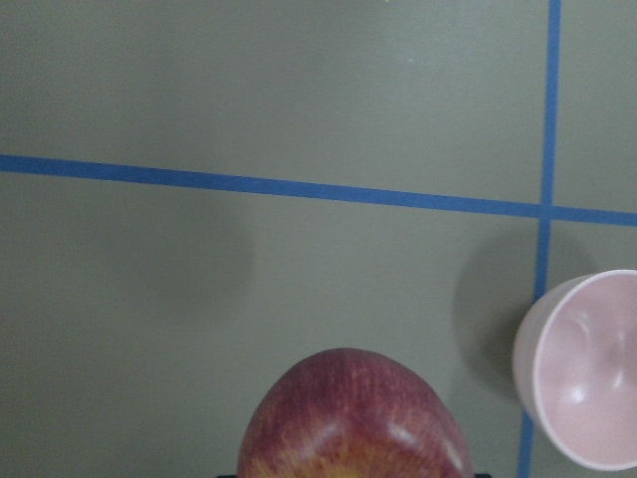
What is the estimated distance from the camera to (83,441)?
0.926ft

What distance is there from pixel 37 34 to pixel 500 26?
30.6cm

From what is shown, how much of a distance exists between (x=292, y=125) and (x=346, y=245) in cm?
8.7

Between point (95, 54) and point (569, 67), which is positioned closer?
point (95, 54)

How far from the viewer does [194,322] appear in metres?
0.294

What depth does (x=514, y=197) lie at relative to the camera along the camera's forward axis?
0.333 metres

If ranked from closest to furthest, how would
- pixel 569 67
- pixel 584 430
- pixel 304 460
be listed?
pixel 304 460, pixel 584 430, pixel 569 67

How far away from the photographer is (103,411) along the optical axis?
28.4 cm

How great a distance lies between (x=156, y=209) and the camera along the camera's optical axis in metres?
0.290

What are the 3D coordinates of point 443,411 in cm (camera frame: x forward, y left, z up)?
(14.8, -4.0, -5.5)

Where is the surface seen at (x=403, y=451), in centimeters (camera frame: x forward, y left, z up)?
(13.0, -2.4, -5.9)

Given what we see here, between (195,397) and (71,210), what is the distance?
5.49 inches

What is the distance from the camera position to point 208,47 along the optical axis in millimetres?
295

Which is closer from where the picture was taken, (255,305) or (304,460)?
(304,460)

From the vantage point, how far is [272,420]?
14.0 centimetres

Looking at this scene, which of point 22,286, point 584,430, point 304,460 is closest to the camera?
point 304,460

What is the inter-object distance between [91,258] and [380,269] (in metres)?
0.185

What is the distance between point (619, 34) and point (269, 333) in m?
0.344

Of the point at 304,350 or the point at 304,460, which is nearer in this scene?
the point at 304,460

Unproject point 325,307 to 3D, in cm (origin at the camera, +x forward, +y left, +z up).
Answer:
(30.9, -0.5, -4.4)

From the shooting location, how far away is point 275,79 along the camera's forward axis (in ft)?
0.993

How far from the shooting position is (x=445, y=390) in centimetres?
32.3

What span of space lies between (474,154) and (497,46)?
8.1 cm
